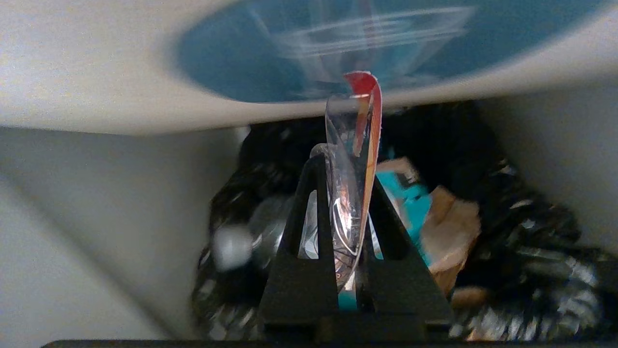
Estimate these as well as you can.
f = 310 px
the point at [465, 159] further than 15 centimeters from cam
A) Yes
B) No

A

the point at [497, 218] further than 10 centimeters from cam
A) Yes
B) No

A

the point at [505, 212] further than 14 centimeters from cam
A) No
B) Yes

B

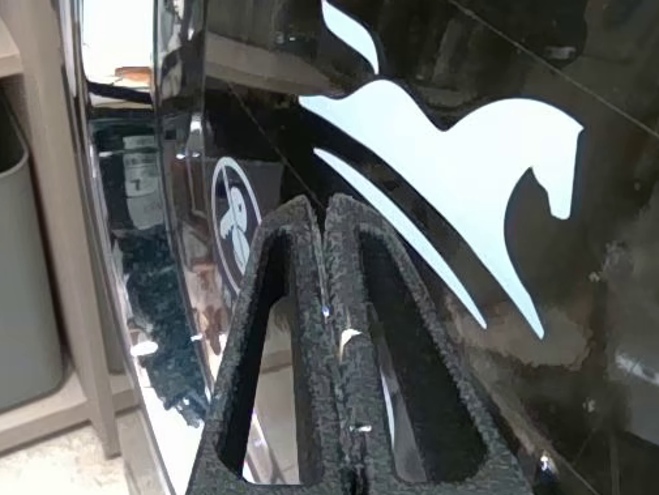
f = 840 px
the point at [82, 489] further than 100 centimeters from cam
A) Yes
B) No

B

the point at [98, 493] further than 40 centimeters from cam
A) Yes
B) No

A

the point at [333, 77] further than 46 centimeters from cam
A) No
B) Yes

A

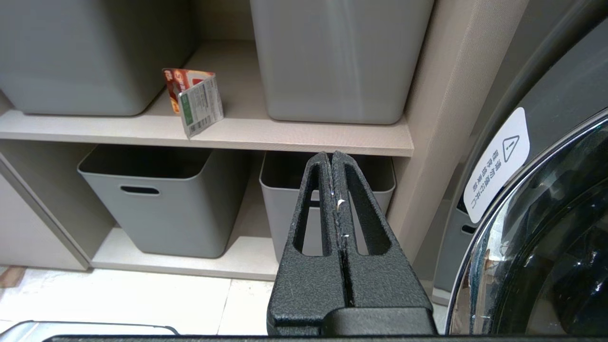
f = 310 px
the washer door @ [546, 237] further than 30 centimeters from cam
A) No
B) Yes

A

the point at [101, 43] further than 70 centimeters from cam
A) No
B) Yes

A

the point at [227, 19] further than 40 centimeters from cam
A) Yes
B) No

A

